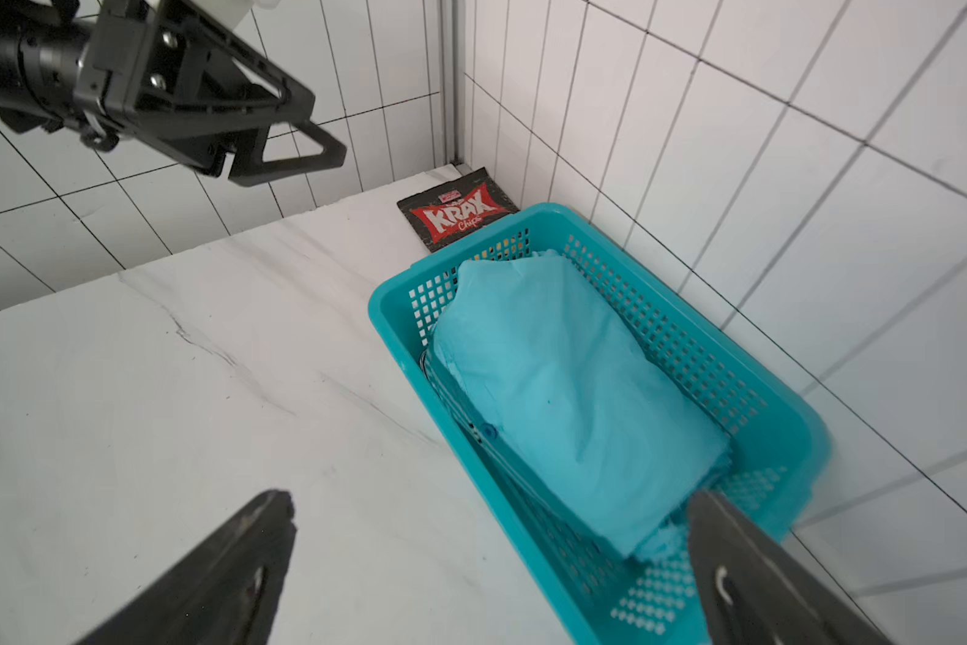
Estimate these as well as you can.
<question>Looking at the image, is the cloth at x=532, y=342 situated on the gripper's left or right?</question>
<answer>Right.</answer>
<question>Tell me the distance from the camera to the cloth at x=532, y=342. Round it.</question>
<answer>~37 cm.</answer>
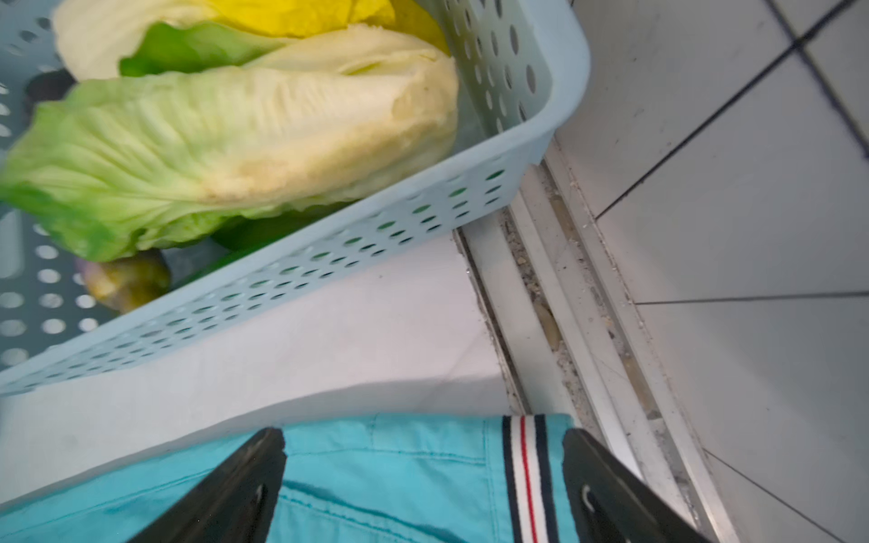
<question>Looking at the image, is the cloth at x=384, y=478 situated on the gripper's left or right?</question>
<answer>Left.</answer>
<question>Tell me the distance from the camera to the cloth at x=384, y=478. Round it.</question>
<answer>~15 cm.</answer>
